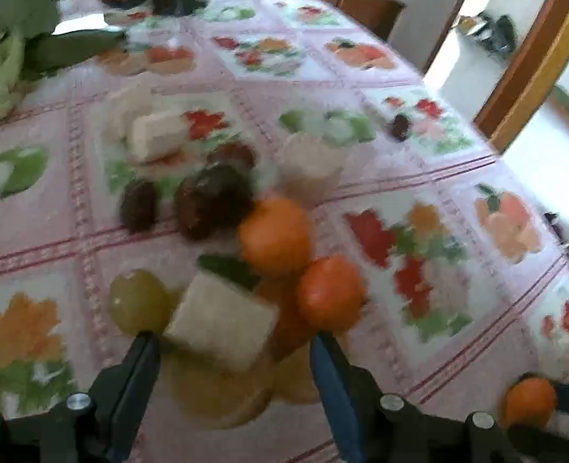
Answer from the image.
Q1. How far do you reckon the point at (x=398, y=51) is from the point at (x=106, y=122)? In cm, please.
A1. 156.5 cm

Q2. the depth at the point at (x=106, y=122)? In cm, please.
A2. 18.0 cm

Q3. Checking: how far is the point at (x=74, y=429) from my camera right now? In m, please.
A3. 0.051 m

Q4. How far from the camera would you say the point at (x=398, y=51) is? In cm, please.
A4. 134.9 cm

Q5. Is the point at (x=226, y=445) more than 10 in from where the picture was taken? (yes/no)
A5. no

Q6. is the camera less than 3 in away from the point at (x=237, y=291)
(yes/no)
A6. no

